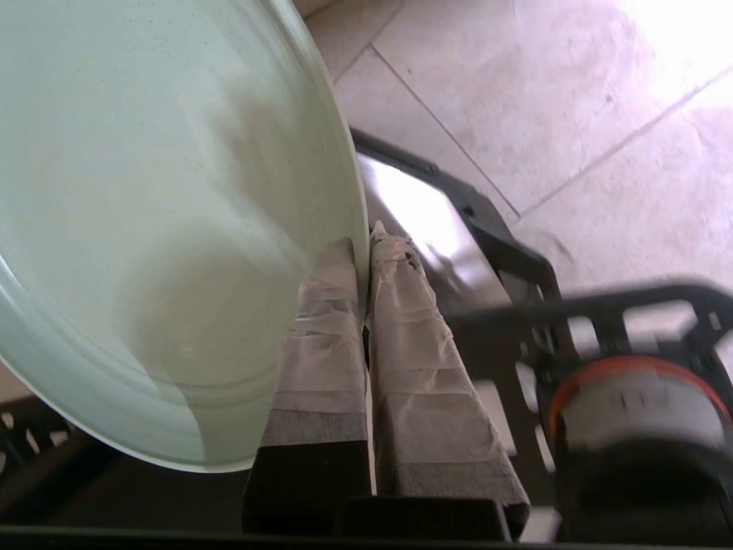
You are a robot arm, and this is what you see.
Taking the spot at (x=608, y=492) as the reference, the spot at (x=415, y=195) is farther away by 0.29 meters.
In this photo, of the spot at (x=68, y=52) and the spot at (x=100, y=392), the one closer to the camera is the spot at (x=68, y=52).
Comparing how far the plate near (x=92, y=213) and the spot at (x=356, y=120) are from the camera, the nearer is the plate near (x=92, y=213).
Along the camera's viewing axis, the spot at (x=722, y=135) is 0.62 meters out.
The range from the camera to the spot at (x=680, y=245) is 0.68 meters.
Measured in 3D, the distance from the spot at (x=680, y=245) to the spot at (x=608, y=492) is 0.57 meters.
